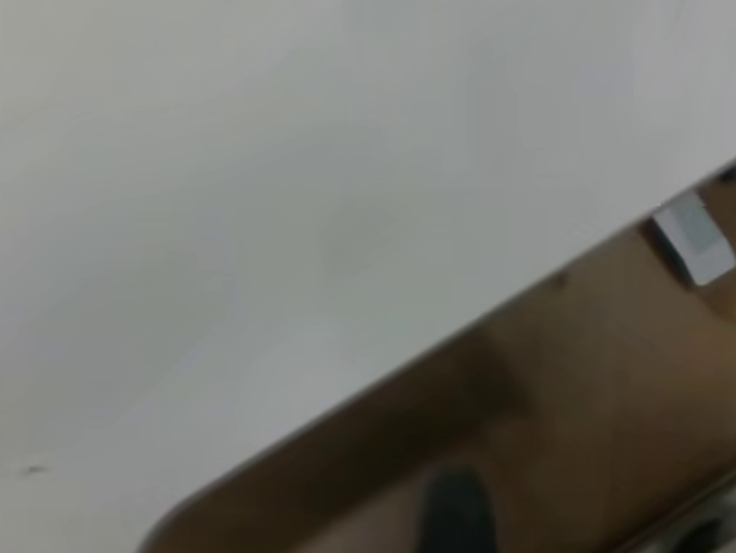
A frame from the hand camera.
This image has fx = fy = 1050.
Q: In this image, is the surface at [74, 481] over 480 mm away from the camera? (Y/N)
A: N
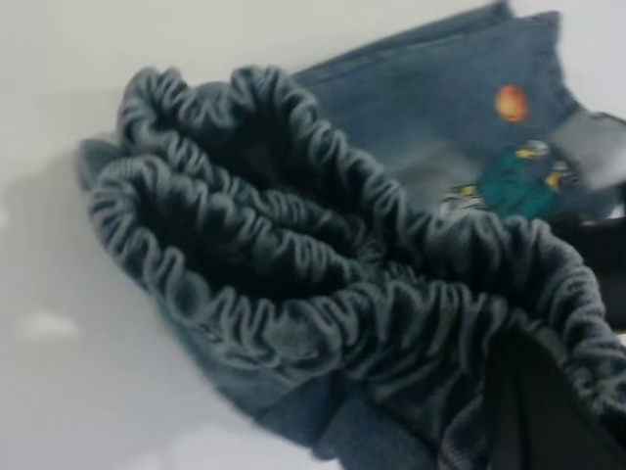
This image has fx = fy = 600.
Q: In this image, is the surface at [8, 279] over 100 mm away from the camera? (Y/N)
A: Y
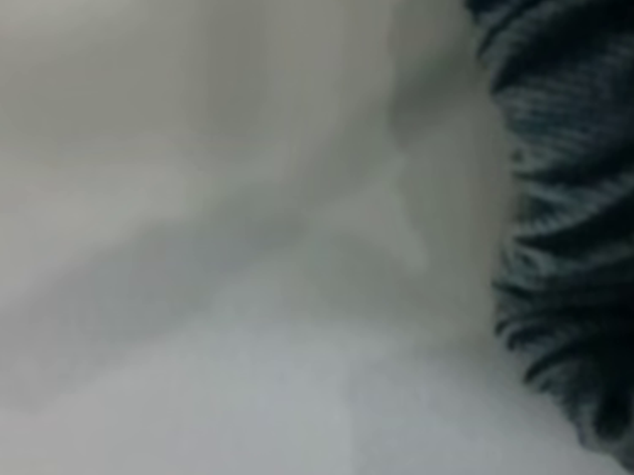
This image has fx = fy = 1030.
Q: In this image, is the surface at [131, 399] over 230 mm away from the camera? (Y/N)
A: N
